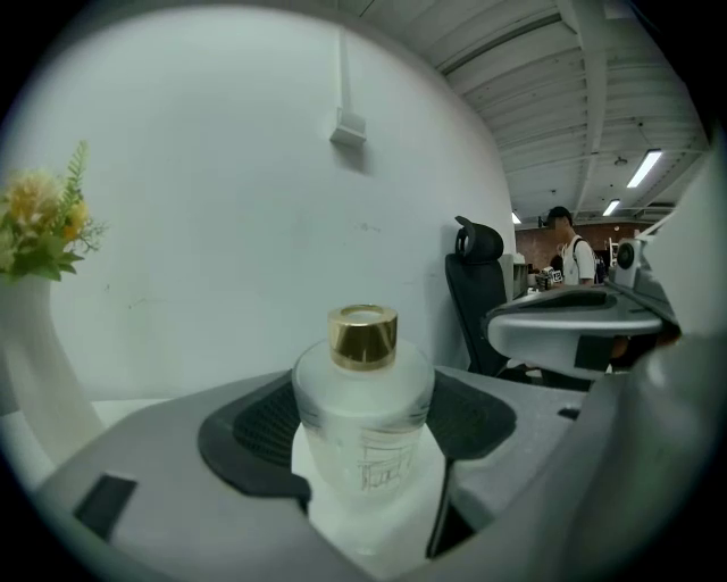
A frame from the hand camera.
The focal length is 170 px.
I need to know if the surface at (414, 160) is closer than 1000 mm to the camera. Yes.
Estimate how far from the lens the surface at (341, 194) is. Around 374 mm.
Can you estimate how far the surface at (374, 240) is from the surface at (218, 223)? Around 340 mm.
